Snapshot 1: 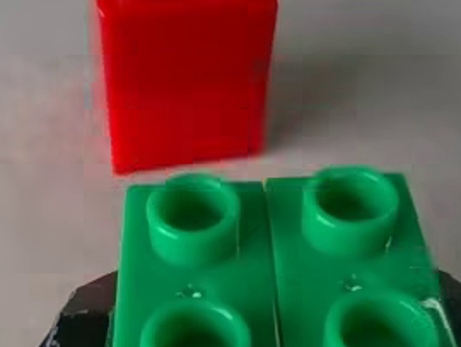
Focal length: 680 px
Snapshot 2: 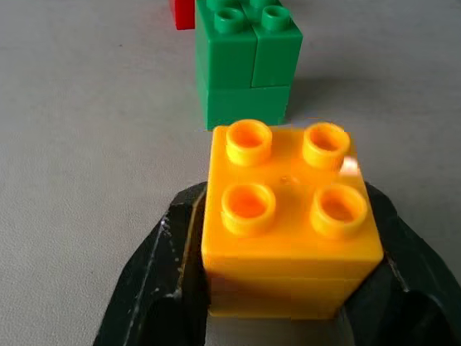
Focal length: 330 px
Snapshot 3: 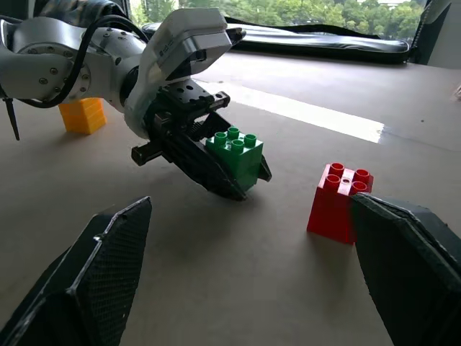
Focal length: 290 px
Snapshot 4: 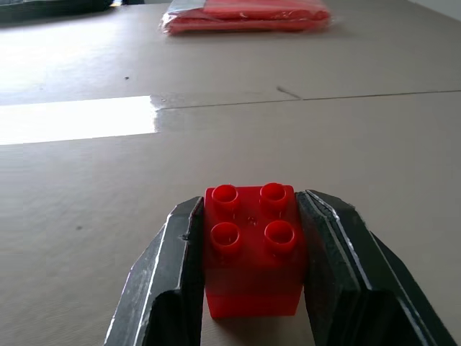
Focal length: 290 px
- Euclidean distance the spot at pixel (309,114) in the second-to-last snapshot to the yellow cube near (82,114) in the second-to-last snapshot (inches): 10.5
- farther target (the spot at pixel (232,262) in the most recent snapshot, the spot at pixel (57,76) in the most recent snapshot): spot at pixel (57,76) in the most recent snapshot
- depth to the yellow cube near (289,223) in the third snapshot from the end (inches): 2.6
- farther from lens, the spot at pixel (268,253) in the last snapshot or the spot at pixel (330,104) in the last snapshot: spot at pixel (330,104) in the last snapshot
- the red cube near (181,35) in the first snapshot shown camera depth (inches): 4.9
